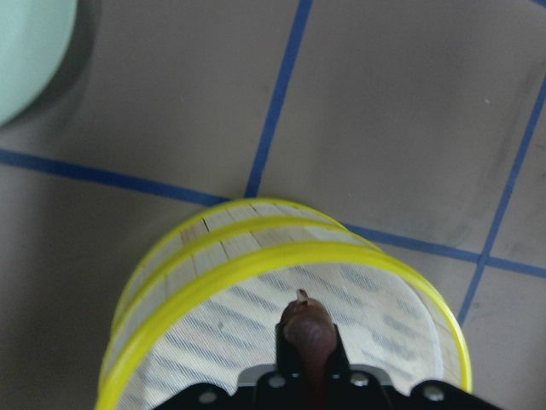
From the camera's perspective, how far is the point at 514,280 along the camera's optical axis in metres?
0.404

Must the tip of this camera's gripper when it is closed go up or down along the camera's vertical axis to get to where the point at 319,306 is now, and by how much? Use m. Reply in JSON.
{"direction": "up", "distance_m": 0.020}

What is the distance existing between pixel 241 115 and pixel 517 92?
0.836ft

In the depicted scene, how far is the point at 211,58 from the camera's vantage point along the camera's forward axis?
279 mm

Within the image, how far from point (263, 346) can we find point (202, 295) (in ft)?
0.238

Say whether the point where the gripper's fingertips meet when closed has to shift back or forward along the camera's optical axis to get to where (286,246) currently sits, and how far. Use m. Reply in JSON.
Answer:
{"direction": "forward", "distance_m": 0.046}

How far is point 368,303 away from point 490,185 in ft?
0.660

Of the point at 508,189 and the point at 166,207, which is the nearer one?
the point at 166,207

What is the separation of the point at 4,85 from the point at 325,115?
0.710 ft

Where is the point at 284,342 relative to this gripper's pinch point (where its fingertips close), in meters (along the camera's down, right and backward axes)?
(-0.009, -0.009, 0.019)

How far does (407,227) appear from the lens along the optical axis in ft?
1.162

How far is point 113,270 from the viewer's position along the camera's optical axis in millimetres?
291

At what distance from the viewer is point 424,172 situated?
1.138 ft

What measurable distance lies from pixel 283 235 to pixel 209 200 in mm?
94

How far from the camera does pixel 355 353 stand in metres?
0.259

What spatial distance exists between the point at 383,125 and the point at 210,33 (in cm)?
15.4

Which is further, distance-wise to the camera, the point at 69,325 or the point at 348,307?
the point at 69,325

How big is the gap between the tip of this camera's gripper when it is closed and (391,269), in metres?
0.084

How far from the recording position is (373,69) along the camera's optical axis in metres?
0.314

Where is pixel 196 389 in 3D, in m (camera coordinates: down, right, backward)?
(0.050, -0.022, -0.107)

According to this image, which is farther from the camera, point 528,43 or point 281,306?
point 528,43

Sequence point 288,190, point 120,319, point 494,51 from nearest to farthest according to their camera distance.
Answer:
point 120,319 → point 288,190 → point 494,51

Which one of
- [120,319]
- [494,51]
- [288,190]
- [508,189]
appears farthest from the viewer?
[508,189]

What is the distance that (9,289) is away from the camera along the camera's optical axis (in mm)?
275

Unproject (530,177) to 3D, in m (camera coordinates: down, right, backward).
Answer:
(-0.026, 0.245, -0.381)

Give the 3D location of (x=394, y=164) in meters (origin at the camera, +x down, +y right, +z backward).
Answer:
(-0.034, 0.101, -0.337)

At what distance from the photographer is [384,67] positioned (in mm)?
316
